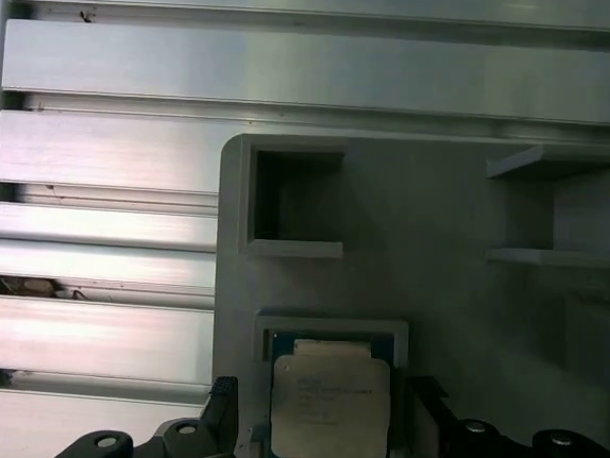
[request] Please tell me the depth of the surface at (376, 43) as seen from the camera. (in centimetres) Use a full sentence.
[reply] The surface at (376, 43) has a depth from the camera of 17.7 cm.
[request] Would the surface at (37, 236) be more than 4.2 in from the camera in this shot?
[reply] Yes.
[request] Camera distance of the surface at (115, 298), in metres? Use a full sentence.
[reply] The surface at (115, 298) sits 0.177 m from the camera.
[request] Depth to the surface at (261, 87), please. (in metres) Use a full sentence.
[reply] Looking through the camera, the surface at (261, 87) is about 0.177 m away.
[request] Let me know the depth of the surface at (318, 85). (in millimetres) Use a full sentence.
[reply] The distance between the lens and the surface at (318, 85) is 177 mm.
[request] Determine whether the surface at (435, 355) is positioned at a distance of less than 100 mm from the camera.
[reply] No.
